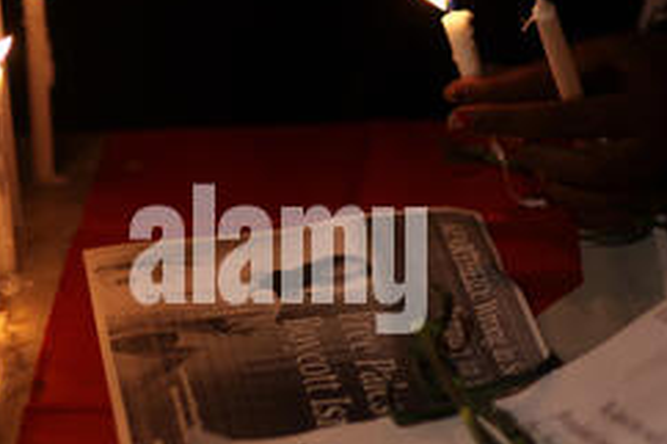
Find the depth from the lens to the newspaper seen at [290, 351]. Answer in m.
1.19
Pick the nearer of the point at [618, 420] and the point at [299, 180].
point at [618, 420]
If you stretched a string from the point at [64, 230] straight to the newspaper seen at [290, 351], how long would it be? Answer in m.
0.26
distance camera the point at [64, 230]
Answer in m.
1.37
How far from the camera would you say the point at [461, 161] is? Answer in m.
1.45
